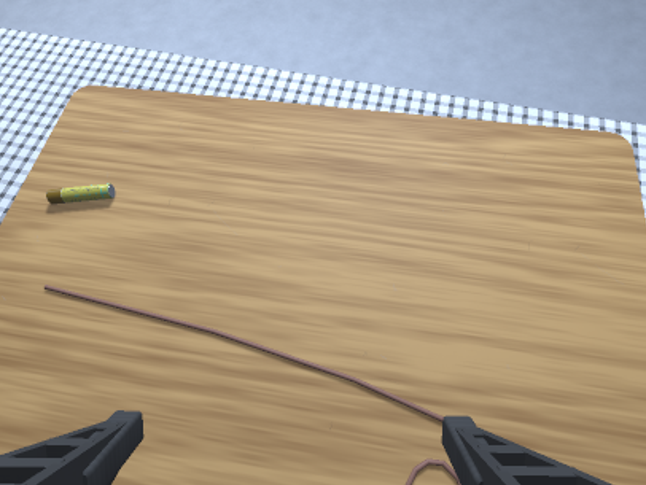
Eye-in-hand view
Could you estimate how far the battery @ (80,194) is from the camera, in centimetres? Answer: Approximately 28.6 cm.
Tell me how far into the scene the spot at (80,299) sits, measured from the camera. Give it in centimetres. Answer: The spot at (80,299) sits about 26.1 cm away.
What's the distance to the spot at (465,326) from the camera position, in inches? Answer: That's 9.6 in.
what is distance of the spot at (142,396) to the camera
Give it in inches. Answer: Close to 9.2 in.
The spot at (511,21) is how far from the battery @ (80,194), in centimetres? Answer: About 154.7 cm, straight-line.
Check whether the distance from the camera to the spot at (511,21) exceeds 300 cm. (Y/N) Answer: N
